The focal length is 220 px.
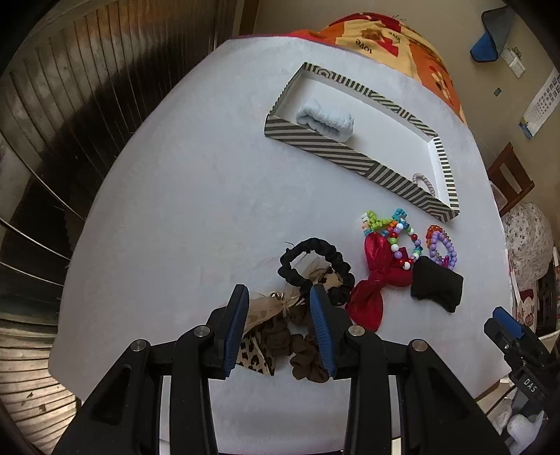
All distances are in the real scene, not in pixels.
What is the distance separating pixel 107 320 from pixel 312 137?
1.001 ft

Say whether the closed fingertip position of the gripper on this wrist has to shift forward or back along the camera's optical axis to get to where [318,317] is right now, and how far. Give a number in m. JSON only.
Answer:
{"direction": "back", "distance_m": 0.035}

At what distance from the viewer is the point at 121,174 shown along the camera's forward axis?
20.0 centimetres

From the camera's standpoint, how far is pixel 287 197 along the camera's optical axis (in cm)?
23.6

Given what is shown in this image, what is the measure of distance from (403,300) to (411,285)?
0.080 ft

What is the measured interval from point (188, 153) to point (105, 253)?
15.0 cm

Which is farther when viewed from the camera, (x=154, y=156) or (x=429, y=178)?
(x=429, y=178)

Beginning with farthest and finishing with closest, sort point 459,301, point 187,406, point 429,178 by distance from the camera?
point 429,178 > point 459,301 > point 187,406

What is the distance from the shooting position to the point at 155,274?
6.95 inches

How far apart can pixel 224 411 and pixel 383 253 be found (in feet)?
0.74

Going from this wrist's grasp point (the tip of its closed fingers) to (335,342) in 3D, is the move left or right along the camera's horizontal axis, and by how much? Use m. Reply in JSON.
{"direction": "right", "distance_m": 0.021}

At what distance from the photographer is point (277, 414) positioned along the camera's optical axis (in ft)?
0.50

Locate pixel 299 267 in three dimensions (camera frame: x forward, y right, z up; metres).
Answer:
(0.211, 0.019, -0.032)

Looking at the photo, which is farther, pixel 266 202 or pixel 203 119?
pixel 203 119

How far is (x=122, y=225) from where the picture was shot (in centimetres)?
18.3

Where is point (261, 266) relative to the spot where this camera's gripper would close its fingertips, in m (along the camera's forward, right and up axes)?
(0.073, -0.017, 0.005)

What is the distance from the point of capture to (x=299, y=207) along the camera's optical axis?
0.770ft

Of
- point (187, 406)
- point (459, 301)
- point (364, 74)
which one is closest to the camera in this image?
point (187, 406)

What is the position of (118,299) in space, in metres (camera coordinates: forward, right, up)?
(0.158, -0.156, -0.062)

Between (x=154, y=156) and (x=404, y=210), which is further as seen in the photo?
(x=404, y=210)

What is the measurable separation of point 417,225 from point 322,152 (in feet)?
0.57

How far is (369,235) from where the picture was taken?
212 mm

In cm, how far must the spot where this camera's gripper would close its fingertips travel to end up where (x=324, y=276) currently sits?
7.0

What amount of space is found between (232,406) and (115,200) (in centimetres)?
24.5

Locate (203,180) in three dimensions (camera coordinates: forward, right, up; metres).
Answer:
(0.221, -0.084, 0.060)

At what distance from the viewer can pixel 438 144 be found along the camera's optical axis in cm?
34.1

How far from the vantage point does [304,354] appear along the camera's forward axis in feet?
0.54
